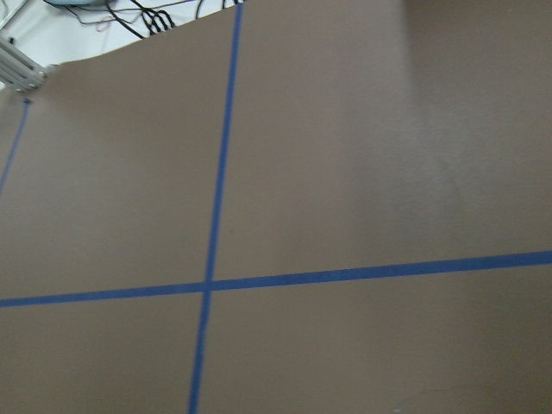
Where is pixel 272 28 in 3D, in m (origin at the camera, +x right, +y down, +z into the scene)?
(-0.004, -0.218, 0.490)

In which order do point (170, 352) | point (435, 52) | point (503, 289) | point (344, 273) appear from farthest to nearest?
point (435, 52), point (170, 352), point (344, 273), point (503, 289)

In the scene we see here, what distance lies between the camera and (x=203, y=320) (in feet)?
1.241

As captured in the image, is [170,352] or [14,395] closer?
[170,352]

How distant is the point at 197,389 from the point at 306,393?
0.101m

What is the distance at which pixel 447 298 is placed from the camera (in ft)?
1.046

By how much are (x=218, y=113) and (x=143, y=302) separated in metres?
0.226

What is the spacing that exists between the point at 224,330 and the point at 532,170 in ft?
0.993

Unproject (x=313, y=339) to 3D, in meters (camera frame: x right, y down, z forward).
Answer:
(0.032, 0.115, 0.340)

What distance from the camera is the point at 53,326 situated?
16.95 inches

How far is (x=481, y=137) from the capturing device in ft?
1.171

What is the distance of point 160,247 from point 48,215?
17.9 centimetres

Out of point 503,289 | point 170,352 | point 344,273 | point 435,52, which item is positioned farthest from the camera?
point 435,52

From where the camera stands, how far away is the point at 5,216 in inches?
20.44

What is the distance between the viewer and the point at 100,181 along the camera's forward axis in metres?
0.488

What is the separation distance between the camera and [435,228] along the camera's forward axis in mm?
341

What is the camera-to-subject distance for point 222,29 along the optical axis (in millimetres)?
517

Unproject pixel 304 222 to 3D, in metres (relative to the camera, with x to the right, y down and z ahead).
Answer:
(0.027, 0.017, 0.381)

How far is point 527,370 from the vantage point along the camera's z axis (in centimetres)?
28.6

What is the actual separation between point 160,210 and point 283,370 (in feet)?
0.709

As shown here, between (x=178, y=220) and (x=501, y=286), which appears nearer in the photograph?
(x=501, y=286)

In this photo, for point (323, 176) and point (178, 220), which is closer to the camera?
point (323, 176)
